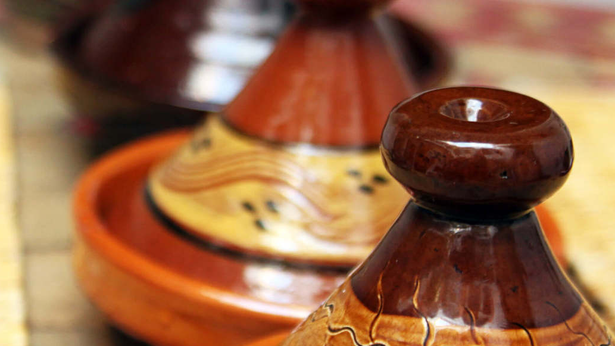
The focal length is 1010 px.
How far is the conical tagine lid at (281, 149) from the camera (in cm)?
54.2
